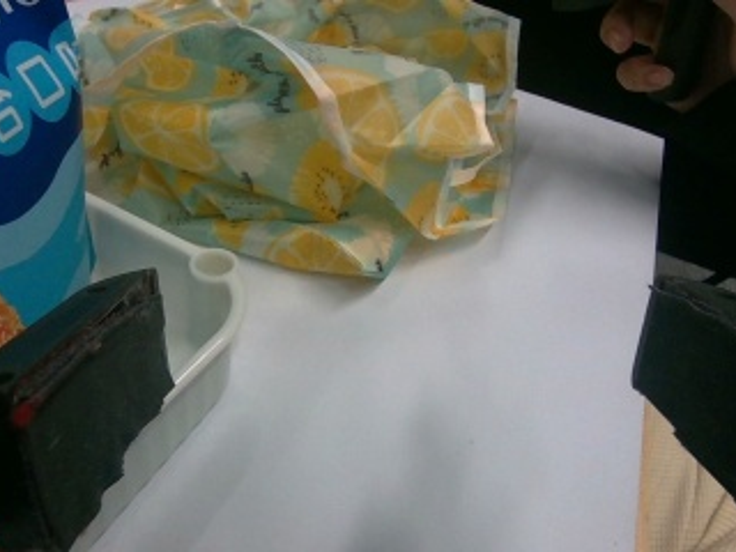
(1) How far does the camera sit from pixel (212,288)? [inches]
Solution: 6.4 in
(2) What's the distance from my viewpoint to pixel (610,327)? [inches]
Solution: 9.4 in
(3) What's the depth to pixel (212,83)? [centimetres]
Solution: 19.1 cm
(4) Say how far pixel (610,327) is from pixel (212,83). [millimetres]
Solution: 206 mm
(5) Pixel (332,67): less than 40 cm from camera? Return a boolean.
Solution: true
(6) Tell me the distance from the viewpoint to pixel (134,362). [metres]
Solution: 0.074 m
